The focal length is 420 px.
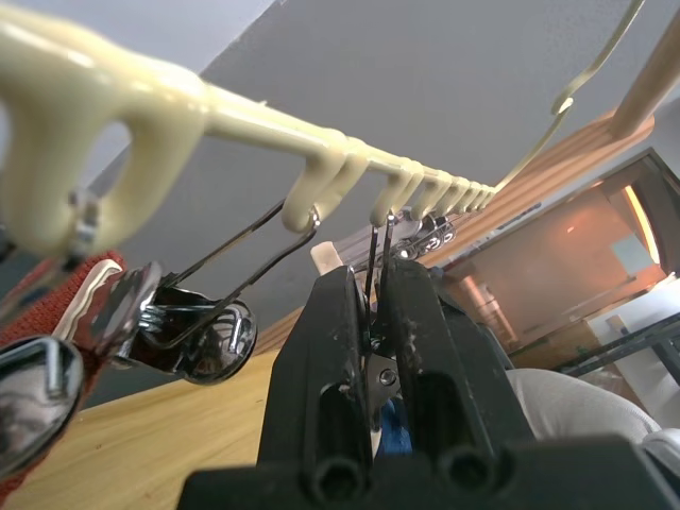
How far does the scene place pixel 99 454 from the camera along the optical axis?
0.862 ft

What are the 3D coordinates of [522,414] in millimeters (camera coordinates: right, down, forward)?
(27, 24, 62)

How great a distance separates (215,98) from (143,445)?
301 mm

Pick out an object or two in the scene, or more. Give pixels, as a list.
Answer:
- clip [372, 262]

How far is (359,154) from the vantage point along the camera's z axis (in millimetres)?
82

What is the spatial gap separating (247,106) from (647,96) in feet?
1.315

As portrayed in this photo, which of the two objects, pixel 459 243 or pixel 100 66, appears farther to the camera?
pixel 459 243

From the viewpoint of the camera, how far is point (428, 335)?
0.069 metres

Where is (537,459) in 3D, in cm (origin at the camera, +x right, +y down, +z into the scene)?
(2.3, 2.5, 4.9)

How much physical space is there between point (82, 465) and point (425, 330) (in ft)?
0.909

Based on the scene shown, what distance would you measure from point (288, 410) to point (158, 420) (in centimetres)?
29.3

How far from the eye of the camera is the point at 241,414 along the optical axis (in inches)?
14.76

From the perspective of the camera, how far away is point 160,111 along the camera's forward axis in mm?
55

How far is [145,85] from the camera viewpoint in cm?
5.2

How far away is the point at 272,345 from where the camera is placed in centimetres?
53.8

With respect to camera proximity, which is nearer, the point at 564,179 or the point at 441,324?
the point at 441,324

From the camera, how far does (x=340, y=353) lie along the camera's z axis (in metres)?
0.069

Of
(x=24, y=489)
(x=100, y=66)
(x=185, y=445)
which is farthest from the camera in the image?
(x=185, y=445)
